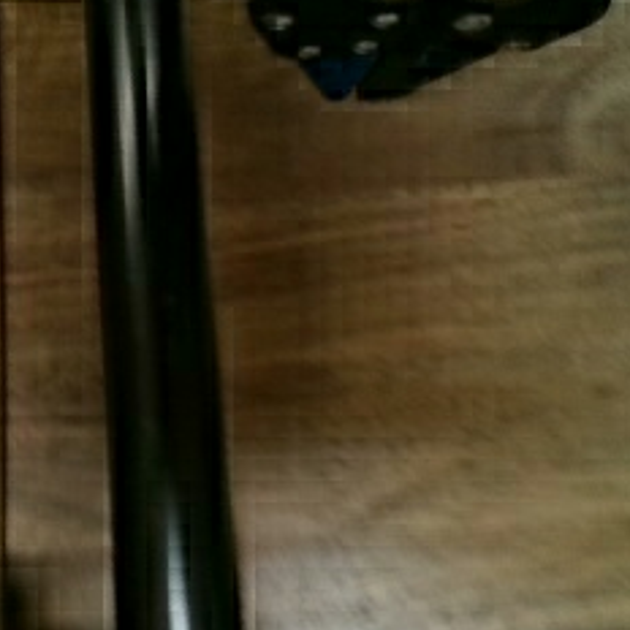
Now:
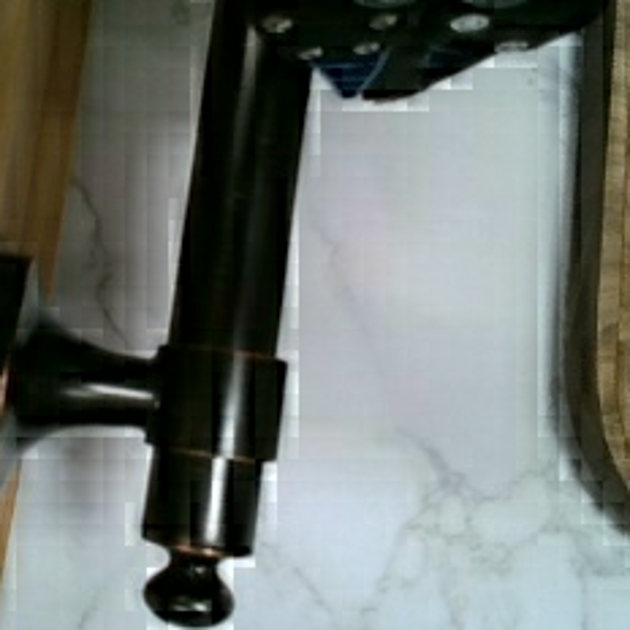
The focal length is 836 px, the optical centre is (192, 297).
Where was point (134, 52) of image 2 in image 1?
out of view
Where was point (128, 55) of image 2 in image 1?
out of view
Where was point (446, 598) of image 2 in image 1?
out of view
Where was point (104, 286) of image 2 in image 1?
out of view
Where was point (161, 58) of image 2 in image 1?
out of view
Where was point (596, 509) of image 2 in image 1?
out of view
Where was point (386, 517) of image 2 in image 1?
out of view
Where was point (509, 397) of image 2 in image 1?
out of view
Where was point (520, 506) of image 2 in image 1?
out of view
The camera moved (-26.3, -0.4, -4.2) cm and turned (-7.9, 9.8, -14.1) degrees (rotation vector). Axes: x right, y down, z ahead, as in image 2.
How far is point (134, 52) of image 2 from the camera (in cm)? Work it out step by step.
In image 1: out of view, so can't triangulate
Depth by eye: about 25.1 cm
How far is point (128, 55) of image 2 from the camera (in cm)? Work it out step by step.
In image 1: out of view, so can't triangulate
Depth by eye: about 25.1 cm
